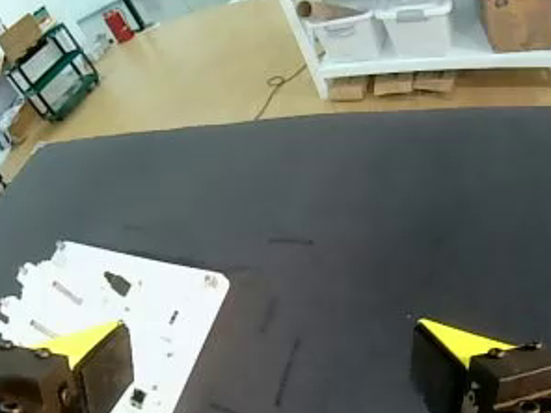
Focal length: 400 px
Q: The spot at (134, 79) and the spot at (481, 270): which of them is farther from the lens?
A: Farther: the spot at (134, 79)
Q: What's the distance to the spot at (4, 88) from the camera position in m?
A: 3.13 metres, roughly.
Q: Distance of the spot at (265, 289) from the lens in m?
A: Maybe 0.34 metres.
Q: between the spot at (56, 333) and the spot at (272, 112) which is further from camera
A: The more distant is the spot at (272, 112).
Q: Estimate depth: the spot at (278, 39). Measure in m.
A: The depth is 2.21 metres.
